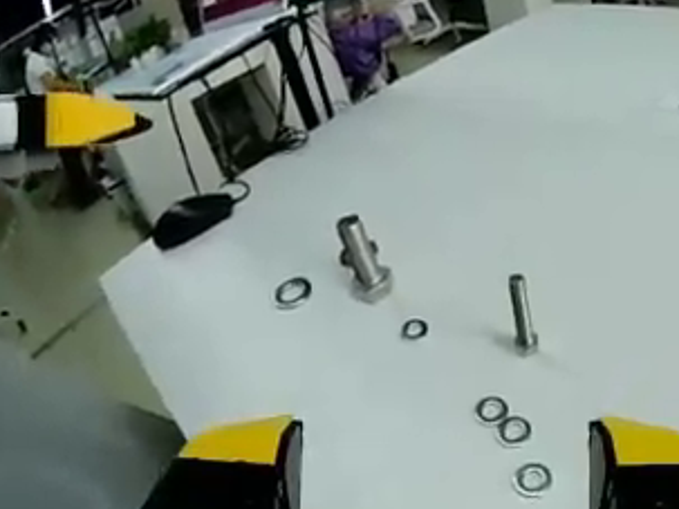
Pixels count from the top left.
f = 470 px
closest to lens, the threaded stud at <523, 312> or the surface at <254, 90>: The threaded stud at <523, 312>
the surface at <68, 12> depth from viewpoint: 4419 millimetres
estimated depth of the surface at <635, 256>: 295 millimetres
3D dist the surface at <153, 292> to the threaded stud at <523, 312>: 391 millimetres
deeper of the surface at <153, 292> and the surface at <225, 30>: The surface at <225, 30>
